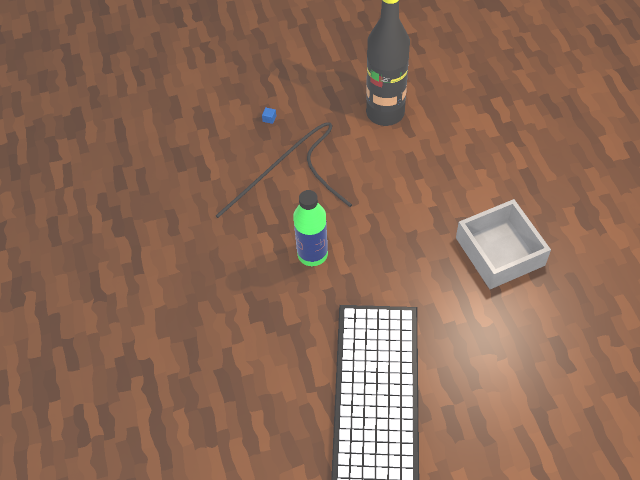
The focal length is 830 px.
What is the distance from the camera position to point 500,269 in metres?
1.373

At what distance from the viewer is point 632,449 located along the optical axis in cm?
125.3

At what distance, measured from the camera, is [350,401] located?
4.241 ft

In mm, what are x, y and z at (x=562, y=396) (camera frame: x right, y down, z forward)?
(381, 246, 1303)

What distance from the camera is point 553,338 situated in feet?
4.455

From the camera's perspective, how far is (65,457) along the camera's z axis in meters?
1.277

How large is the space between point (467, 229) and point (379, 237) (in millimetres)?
158

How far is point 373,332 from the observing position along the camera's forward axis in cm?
135.6

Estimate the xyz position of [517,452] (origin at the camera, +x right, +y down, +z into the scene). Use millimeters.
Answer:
(299, 322, 1257)

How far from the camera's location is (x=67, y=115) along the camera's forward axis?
5.452 ft

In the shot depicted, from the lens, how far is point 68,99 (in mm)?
1686

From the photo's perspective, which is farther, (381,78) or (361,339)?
(381,78)

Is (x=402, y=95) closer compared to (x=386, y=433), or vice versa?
(x=386, y=433)

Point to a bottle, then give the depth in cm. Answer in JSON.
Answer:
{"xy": [310, 229], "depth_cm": 135.3}

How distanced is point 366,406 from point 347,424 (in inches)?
1.67

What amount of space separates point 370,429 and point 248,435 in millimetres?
189

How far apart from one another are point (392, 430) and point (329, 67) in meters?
0.787
